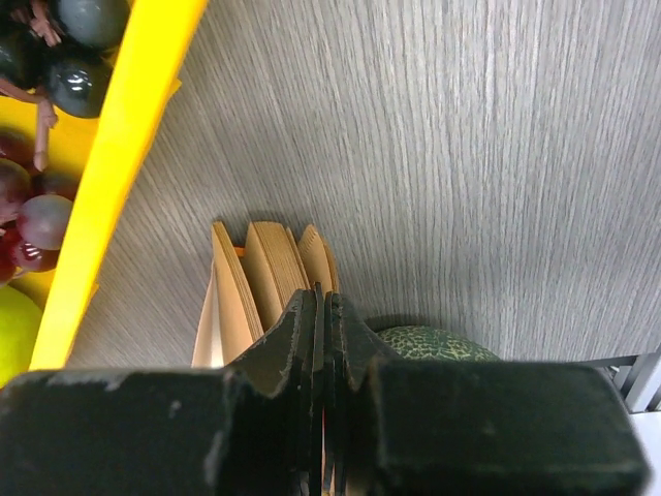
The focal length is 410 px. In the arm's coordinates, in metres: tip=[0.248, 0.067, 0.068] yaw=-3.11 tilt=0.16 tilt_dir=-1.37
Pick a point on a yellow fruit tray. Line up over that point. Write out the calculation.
Yellow fruit tray: pixel (104, 149)
Going straight down, the gripper lands at: (326, 207)
Gap right in the picture ≈ -0.056 m
Gap up in the picture ≈ 0.063 m
Picture right, in the arm's axes = (cos(yaw), sin(yaw)) = (cos(-3.11), sin(-3.11)) = (-1.000, -0.032)
Picture up, in the arm's axes = (-sin(yaw), cos(yaw)) = (0.032, -1.000)
Move = gap right × picture right + gap up × picture up = -0.056 × (-1.000, -0.032) + 0.063 × (0.032, -1.000) = (0.058, -0.061) m
New position = tip + move = (0.248, 0.067) + (0.058, -0.061) = (0.306, 0.006) m
Length of the move = √(0.058² + (-0.061)²) = 0.084 m
Lined up before moving (within 0.02 m)? 0.084 ≥ 0.02, so no
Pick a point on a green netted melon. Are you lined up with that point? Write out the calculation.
Green netted melon: pixel (414, 341)
Going straight down, the gripper lands at: (326, 207)
Gap right in the picture ≈ 0.045 m
Gap up in the picture ≈ -0.057 m
Picture right, in the arm's axes = (cos(yaw), sin(yaw)) = (cos(-3.11), sin(-3.11)) = (-1.000, -0.032)
Picture up, in the arm's axes = (-sin(yaw), cos(yaw)) = (0.032, -1.000)
Move = gap right × picture right + gap up × picture up = 0.045 × (-1.000, -0.032) + (-0.057) × (0.032, -1.000) = (-0.047, 0.056) m
New position = tip + move = (0.248, 0.067) + (-0.047, 0.056) = (0.201, 0.123) m
Length of the move = √((-0.047)² + 0.056²) = 0.073 m
Lined up (within 0.02 m)? 0.073 ≥ 0.02, so no
